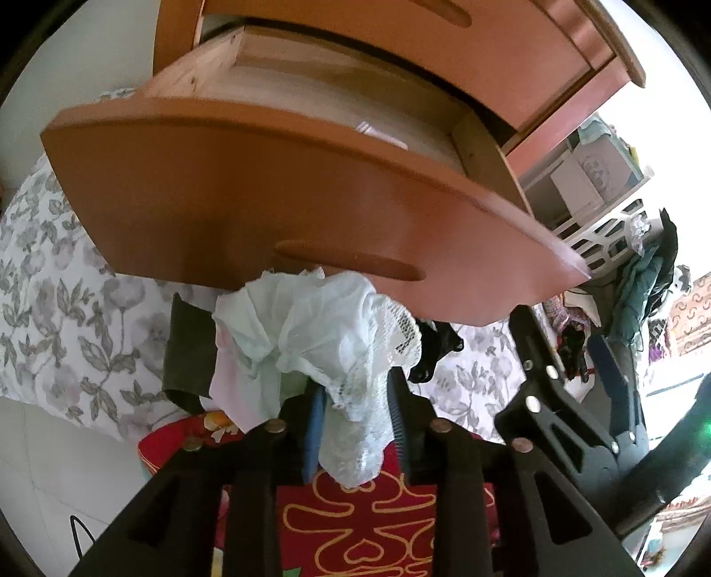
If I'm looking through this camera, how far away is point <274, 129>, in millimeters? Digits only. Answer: 77
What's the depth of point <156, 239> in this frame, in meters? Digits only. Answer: 0.125
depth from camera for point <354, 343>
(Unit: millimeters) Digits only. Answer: 122
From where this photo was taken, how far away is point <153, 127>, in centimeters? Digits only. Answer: 6.3
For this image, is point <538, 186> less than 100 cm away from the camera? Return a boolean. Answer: True
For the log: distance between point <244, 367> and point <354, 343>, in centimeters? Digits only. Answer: 5.6
